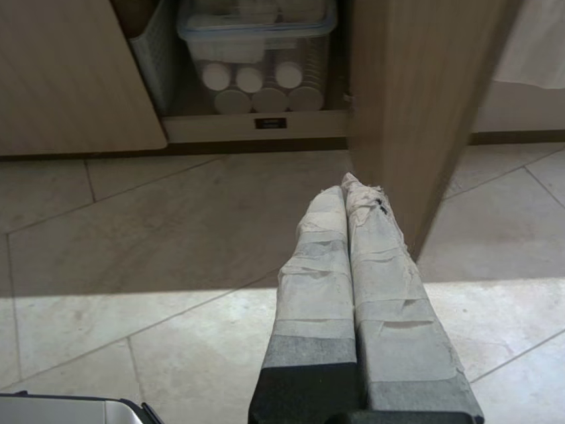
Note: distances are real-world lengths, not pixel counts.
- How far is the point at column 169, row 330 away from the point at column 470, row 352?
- 55.5 cm
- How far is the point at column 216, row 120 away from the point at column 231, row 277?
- 35.6 cm
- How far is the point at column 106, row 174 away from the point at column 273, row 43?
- 51.2 cm
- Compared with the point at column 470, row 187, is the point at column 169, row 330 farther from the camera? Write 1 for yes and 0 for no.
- 0
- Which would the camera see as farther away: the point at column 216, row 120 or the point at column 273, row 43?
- the point at column 216, row 120
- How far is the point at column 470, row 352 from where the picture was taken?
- 74.1 cm
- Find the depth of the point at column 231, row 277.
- 86.0 cm
